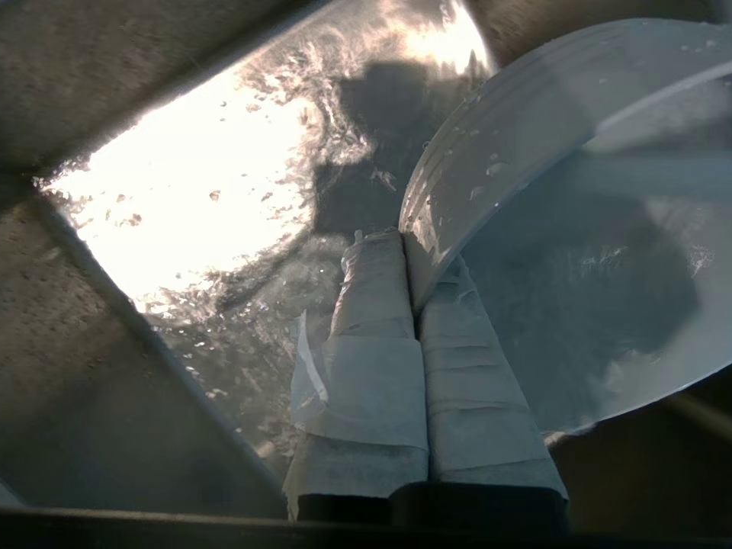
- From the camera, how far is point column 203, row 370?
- around 41.2 centimetres
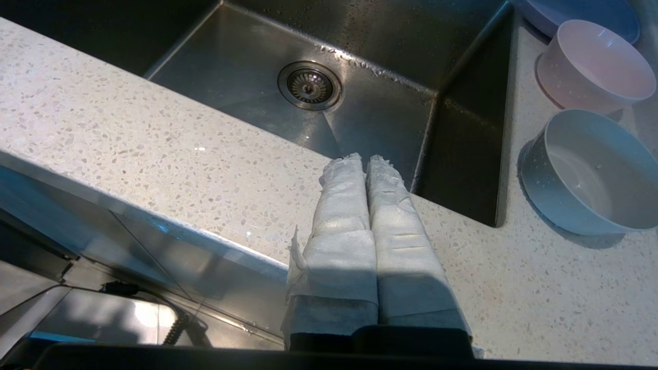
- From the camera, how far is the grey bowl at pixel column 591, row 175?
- around 33.3 centimetres
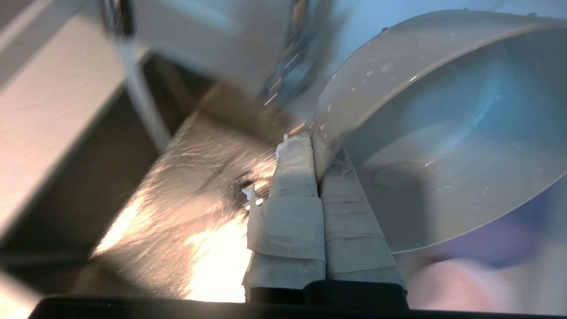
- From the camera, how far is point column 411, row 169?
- around 17.7 centimetres
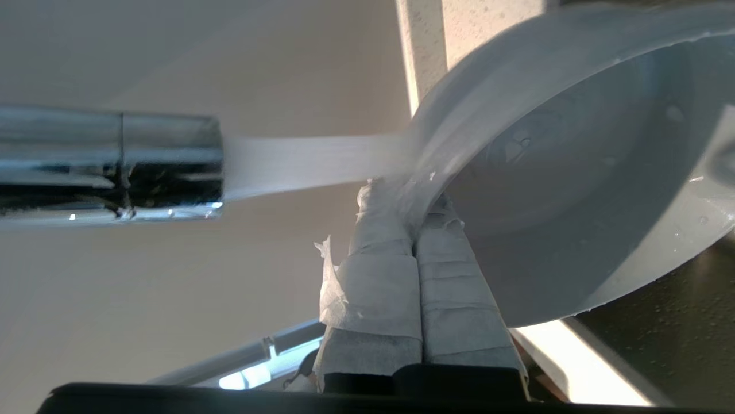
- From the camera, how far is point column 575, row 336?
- around 34.5 centimetres
